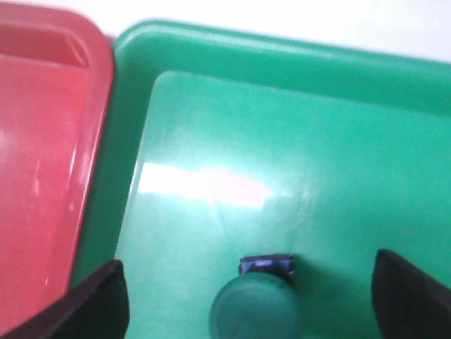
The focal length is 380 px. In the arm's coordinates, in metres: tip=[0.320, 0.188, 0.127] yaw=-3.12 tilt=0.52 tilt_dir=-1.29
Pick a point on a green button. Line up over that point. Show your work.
Green button: pixel (256, 322)
Spot straight below the gripper: (269, 271)
Error right in the image ~ -0.005 m
Error up in the image ~ -0.018 m
Image right, in the arm's axes = (cos(yaw), sin(yaw)) = (cos(-3.12), sin(-3.12)) = (-1.000, -0.022)
Image up, in the arm's axes = (-sin(yaw), cos(yaw)) = (0.022, -1.000)
Move = error right * image right + error up * image up = -0.005 * (-1.000, -0.022) + (-0.018) * (0.022, -1.000) = (0.005, 0.018) m
Target = tip + move = (0.320, 0.188) + (0.005, 0.018) = (0.325, 0.206) m
Length of the move = sqrt(0.005**2 + 0.018**2) = 0.019 m
Lined up before moving (within 0.02 m)? 0.019 < 0.02, so yes
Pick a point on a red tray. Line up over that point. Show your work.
Red tray: pixel (55, 56)
Spot straight below the gripper: (269, 271)
Error right in the image ~ -0.138 m
Error up in the image ~ 0.129 m
Image right, in the arm's axes = (cos(yaw), sin(yaw)) = (cos(-3.12), sin(-3.12)) = (-1.000, -0.022)
Image up, in the arm's axes = (-sin(yaw), cos(yaw)) = (0.022, -1.000)
Move = error right * image right + error up * image up = -0.138 * (-1.000, -0.022) + 0.129 * (0.022, -1.000) = (0.141, -0.126) m
Target = tip + move = (0.320, 0.188) + (0.141, -0.126) = (0.461, 0.062) m
Length of the move = sqrt(0.141**2 + (-0.126)**2) = 0.189 m
Lined up before moving (within 0.02 m)? 0.189 >= 0.02, so no
